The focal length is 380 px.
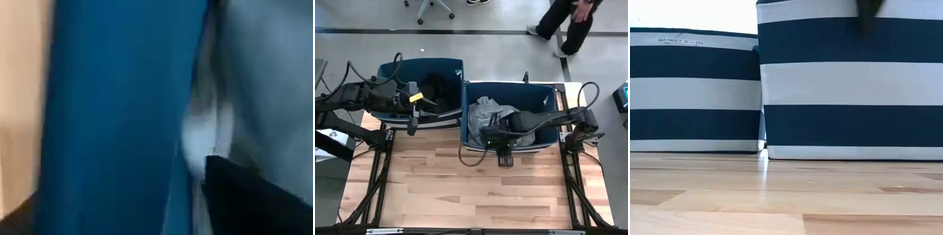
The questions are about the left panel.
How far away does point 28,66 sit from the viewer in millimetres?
289

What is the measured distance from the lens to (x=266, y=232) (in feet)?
0.243

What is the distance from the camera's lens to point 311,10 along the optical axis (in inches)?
5.39

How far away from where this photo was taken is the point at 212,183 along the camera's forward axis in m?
0.101

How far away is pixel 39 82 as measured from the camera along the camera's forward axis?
0.293 meters

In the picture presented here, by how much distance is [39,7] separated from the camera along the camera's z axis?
28.1 centimetres

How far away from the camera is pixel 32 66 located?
0.950 feet

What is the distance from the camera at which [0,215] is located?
31.2 centimetres
